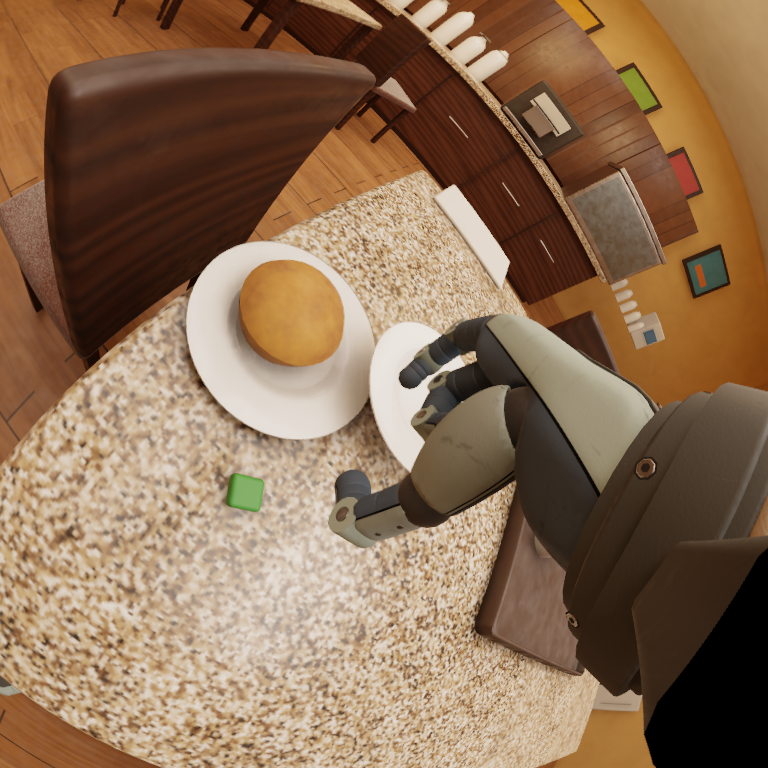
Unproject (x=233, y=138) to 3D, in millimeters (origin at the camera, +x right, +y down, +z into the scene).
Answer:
(-165, -270, 278)

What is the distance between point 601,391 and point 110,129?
31.0 cm

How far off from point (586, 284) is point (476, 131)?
2.682m

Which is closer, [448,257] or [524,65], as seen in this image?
[448,257]

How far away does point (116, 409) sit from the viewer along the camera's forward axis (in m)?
0.200

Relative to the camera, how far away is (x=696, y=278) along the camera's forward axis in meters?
2.878

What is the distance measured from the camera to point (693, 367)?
367.2 cm

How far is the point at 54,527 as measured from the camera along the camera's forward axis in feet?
0.462

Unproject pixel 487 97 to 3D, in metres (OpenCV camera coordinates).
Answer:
(0.823, -2.277, 1.923)

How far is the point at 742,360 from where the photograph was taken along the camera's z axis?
10.133ft

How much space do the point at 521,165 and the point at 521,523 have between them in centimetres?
289.0

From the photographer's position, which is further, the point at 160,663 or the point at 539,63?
the point at 539,63

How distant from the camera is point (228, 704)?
0.559 ft

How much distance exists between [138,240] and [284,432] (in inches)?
11.65

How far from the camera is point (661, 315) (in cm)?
354.6

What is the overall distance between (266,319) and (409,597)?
328mm

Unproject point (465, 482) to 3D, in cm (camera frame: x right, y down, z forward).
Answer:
(2.0, 2.5, 8.1)

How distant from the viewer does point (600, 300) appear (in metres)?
3.917

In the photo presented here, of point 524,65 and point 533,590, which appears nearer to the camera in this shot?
point 533,590

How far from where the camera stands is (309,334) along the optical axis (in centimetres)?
27.9

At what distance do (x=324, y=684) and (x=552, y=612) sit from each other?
21.64 inches

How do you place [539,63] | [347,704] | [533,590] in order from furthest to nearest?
[539,63] > [533,590] > [347,704]

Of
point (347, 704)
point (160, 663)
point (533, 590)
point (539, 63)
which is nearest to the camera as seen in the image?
point (160, 663)
